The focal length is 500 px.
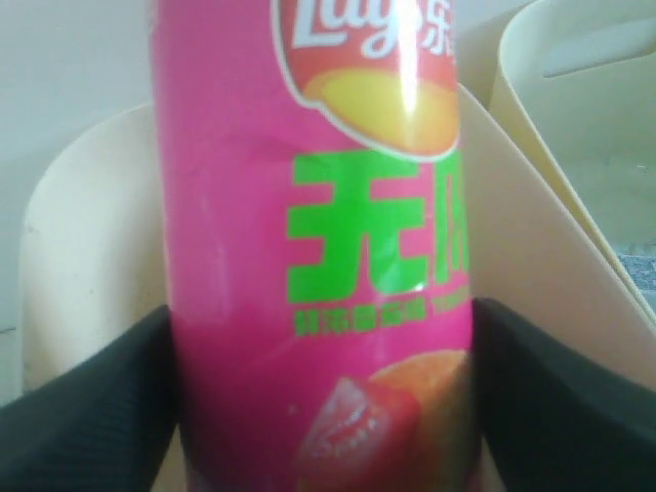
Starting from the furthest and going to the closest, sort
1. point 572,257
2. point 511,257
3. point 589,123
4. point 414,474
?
point 589,123
point 511,257
point 572,257
point 414,474

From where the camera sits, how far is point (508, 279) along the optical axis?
0.20 meters

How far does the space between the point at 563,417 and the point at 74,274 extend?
0.19 meters

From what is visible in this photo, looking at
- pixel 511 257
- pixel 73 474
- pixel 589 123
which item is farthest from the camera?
pixel 589 123

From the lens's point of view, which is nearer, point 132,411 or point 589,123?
point 132,411

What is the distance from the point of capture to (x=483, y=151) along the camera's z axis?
0.20 metres

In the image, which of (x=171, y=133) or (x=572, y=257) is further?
(x=572, y=257)

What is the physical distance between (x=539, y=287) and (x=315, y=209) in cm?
13.1

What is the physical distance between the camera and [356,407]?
0.09 metres

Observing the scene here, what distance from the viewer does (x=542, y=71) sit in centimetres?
25.1

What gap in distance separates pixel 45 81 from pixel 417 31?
0.566 ft

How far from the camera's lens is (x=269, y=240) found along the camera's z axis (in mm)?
84

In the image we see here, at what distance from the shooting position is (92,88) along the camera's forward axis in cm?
21.4

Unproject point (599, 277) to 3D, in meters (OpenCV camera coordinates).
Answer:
(0.090, 0.018, 0.168)

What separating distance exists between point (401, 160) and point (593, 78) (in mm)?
235

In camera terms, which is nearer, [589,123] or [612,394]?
[612,394]

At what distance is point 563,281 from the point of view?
17.6cm

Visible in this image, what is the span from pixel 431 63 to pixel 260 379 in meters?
0.06

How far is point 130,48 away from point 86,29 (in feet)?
0.06

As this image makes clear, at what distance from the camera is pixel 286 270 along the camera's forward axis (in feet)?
0.28

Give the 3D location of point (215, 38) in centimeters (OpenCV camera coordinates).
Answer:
(-1.9, -3.1, 8.5)

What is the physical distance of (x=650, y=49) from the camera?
0.27m

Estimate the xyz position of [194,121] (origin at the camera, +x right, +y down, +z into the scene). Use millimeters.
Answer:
(-23, -18, 89)
